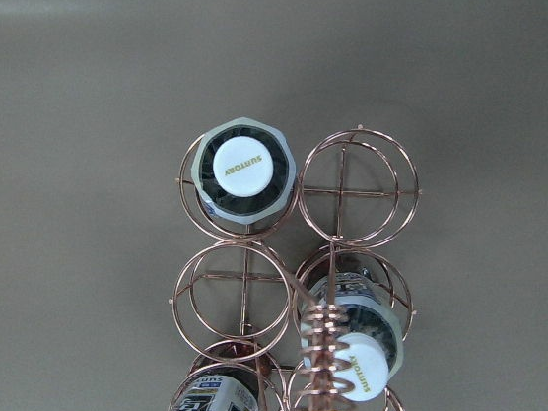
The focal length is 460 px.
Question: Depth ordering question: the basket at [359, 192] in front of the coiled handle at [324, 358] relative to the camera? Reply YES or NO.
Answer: NO

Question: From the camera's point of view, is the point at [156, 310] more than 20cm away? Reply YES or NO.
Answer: YES

